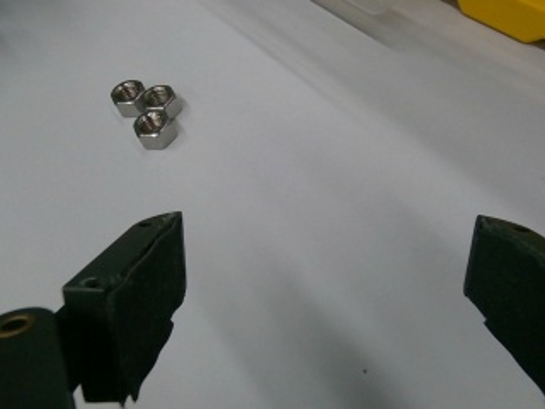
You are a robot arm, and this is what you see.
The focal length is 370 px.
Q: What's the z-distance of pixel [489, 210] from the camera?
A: 6.8 inches
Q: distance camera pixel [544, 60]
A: 8.5 inches
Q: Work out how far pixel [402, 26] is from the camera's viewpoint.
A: 9.8 inches
